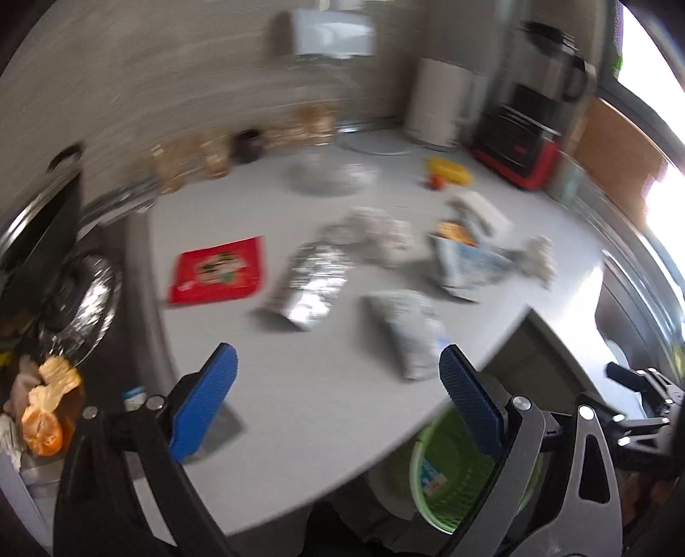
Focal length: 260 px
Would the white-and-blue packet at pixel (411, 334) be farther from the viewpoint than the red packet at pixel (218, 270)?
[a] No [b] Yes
a
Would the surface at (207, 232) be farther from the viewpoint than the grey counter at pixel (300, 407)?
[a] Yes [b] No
a
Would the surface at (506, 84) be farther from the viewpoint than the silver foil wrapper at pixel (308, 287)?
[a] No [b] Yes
b
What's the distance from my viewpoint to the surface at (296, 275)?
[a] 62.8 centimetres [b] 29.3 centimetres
b
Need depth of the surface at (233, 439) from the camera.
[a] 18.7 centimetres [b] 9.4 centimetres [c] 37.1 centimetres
a
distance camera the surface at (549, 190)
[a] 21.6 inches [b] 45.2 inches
a
